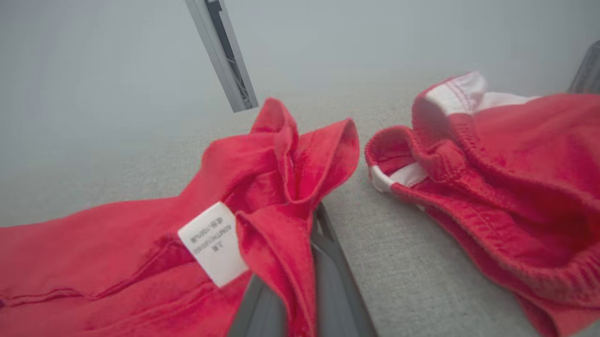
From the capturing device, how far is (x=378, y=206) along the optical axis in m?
0.146

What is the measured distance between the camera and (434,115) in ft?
0.428

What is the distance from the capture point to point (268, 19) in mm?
499

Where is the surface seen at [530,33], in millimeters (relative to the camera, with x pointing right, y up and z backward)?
(578, 382, -541)

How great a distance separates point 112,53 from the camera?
0.503 metres

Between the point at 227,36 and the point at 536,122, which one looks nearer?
the point at 536,122

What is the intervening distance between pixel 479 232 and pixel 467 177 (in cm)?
3.0

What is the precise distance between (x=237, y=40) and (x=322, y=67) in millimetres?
207

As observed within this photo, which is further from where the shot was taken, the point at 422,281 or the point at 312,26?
the point at 312,26

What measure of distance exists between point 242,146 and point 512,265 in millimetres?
124

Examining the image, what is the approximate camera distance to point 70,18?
0.451 meters

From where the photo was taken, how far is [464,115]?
12.1cm

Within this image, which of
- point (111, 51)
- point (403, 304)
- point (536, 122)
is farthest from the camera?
point (111, 51)

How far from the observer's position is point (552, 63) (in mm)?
591

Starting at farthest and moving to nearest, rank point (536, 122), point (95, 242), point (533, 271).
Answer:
point (95, 242)
point (536, 122)
point (533, 271)

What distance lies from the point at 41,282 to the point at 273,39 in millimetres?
564

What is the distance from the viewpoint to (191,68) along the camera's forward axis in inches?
21.37

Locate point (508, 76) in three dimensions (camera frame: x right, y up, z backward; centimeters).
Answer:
(57.5, 30.2, -61.0)

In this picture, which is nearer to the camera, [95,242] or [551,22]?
[95,242]

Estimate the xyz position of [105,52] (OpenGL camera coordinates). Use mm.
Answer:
(-435, 299, -500)

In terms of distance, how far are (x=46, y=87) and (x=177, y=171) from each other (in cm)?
61.9

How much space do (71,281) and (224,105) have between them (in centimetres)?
54.5

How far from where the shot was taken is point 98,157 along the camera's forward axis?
1.005 feet
